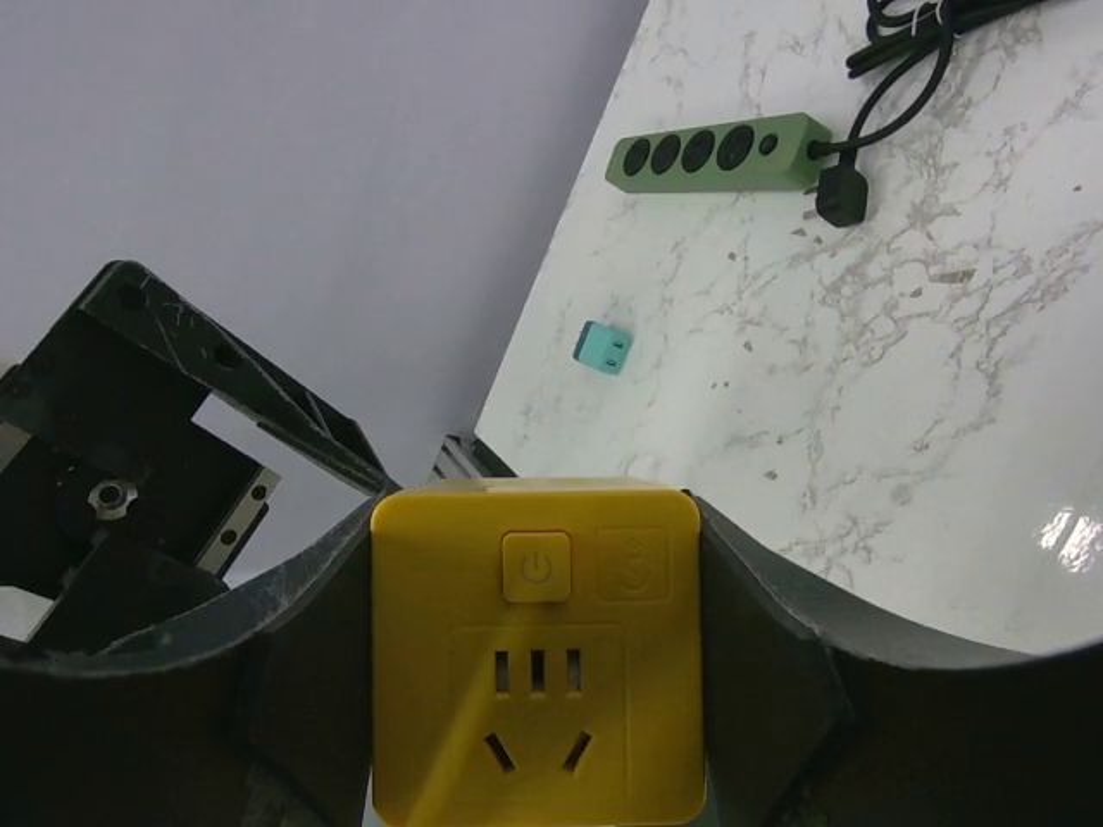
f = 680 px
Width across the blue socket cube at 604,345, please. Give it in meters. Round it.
0.05 meters
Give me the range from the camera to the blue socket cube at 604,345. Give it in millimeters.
621 millimeters
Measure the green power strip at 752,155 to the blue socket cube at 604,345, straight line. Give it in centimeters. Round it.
20 centimeters
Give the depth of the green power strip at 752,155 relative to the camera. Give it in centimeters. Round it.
51 centimeters
